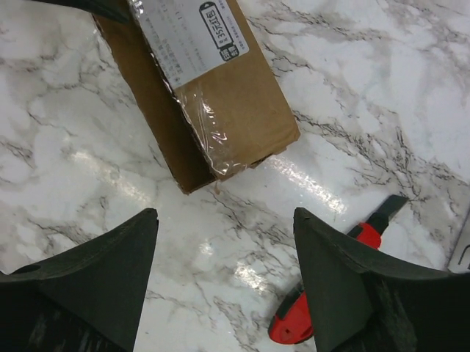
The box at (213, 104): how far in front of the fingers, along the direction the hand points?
Approximately 9.4 cm.
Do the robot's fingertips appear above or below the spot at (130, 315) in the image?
The robot's fingertips appear above the spot at (130, 315) in the image.
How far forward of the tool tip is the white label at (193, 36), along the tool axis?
Approximately 12.9 cm.
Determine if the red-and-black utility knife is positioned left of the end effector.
no
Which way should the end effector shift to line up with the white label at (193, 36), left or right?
Confirmed: left.
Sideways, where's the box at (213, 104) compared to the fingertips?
Around 1.0 cm left.
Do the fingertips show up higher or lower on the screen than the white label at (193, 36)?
In the 2D image, the fingertips appear lower than the white label at (193, 36).
